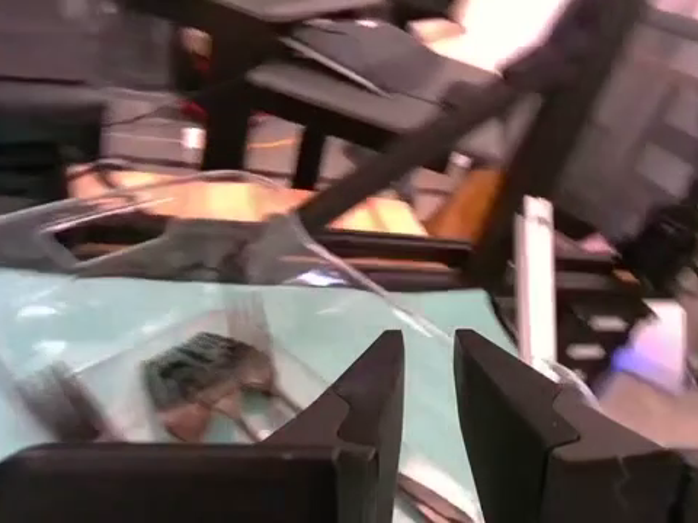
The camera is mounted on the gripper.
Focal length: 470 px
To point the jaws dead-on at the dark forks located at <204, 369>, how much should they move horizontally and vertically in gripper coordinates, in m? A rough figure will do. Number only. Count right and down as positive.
[-0.12, 0.10]
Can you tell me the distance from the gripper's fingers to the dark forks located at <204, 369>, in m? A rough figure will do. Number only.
0.22
